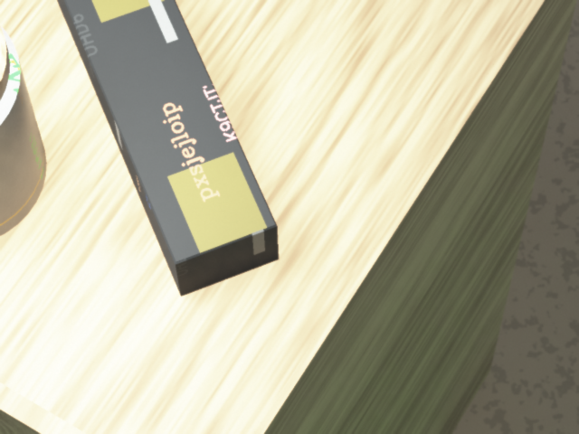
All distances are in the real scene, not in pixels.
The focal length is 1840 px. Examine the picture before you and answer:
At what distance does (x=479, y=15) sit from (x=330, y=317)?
18.6 cm

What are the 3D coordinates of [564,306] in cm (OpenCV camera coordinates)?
(23.9, 7.7, 160.0)

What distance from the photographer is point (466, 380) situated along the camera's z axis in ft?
4.775

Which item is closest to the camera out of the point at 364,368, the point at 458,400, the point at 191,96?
the point at 191,96

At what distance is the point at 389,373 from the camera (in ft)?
3.604

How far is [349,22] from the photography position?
95.2 centimetres

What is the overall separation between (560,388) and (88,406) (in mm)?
778

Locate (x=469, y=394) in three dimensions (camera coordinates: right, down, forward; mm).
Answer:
(150, 147, 1526)

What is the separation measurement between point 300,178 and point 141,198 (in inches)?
3.15

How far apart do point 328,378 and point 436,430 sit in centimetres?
52.5

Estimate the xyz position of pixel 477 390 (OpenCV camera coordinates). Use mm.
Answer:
(159, 147, 1558)

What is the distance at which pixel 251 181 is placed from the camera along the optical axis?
86.8cm

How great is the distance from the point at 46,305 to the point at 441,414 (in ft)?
1.942

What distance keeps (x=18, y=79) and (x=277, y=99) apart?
0.511 feet

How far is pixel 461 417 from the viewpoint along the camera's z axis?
5.099 ft

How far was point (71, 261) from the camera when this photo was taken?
35.23 inches

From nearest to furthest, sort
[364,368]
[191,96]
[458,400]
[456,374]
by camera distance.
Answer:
[191,96]
[364,368]
[456,374]
[458,400]

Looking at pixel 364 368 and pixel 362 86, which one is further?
pixel 364 368

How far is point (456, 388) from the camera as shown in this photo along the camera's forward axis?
1.424m

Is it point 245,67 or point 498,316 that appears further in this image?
point 498,316

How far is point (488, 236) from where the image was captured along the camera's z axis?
118.4 cm

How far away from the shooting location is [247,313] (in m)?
0.882
